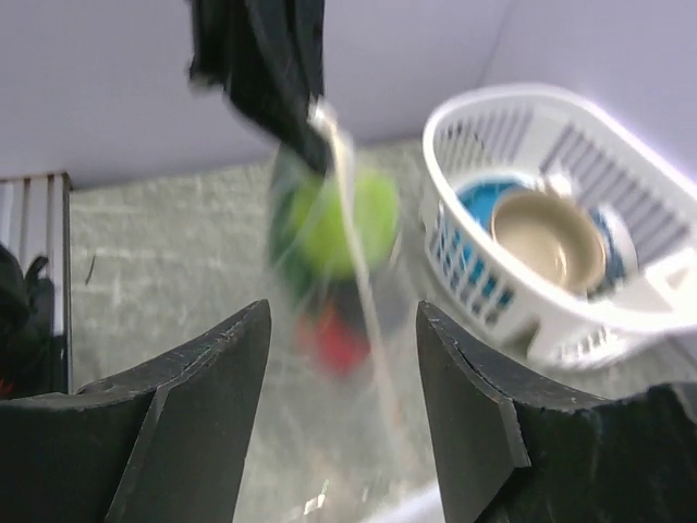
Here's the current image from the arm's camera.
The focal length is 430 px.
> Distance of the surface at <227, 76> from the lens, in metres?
0.257
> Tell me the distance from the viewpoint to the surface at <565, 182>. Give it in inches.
27.2
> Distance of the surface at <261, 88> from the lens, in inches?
9.9
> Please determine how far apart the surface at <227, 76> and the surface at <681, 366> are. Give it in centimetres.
65.4
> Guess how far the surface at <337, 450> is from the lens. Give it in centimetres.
44.6
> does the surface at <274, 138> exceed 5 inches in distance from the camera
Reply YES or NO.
YES
